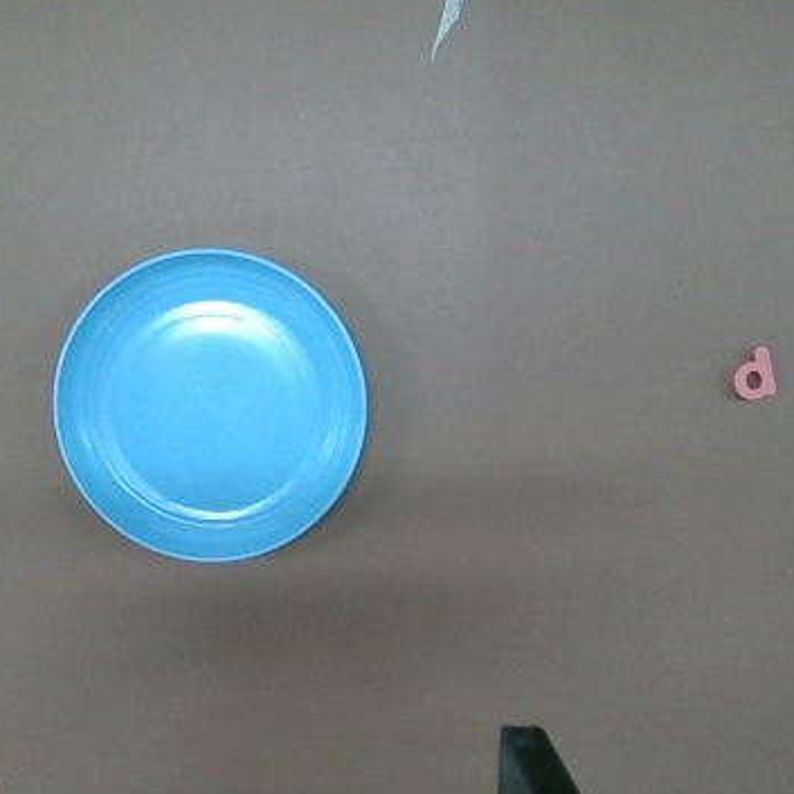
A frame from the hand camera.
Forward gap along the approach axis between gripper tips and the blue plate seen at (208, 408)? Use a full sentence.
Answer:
The gripper's remaining advance to be level with the blue plate seen at (208, 408) is 0.407 metres.
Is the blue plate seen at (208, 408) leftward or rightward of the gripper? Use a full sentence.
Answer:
The blue plate seen at (208, 408) lies to the gripper's left.
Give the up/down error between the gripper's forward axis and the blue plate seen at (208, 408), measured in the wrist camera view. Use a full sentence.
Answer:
In the end effector frame, the vertical misalignment between the approach axis and the blue plate seen at (208, 408) is 0.032 metres up.
